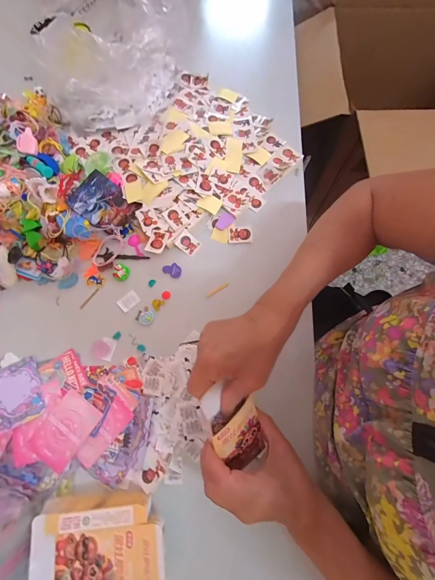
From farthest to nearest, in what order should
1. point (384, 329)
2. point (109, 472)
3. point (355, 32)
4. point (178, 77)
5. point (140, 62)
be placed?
point (355, 32) > point (178, 77) > point (140, 62) > point (109, 472) > point (384, 329)

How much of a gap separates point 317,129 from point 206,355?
0.584 m

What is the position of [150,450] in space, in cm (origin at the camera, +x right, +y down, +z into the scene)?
(-8.9, 21.2, 34.7)

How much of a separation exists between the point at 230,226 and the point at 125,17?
19.96 inches

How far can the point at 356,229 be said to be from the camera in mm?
306

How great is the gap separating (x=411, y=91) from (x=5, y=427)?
144.0cm

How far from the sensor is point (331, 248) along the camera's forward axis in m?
0.312

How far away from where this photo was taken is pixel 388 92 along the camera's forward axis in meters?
0.942

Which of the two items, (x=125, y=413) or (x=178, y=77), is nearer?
(x=125, y=413)

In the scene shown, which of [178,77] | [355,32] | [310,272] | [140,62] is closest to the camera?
[310,272]

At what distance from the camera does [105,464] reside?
34.3cm

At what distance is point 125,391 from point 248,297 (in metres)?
0.223

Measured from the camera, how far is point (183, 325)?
1.325 ft

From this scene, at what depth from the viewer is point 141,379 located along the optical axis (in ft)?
1.221

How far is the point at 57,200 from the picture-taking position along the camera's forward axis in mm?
436

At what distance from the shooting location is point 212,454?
26.4 centimetres

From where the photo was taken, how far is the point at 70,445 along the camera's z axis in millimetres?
347

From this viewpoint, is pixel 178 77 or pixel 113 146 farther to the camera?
pixel 178 77

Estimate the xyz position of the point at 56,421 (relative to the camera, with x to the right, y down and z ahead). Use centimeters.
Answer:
(-21.8, 17.8, 35.5)

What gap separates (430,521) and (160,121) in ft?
2.129

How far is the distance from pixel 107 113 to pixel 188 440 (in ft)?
1.891

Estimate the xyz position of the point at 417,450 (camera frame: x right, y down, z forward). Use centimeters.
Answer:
(16.4, 13.2, 21.5)
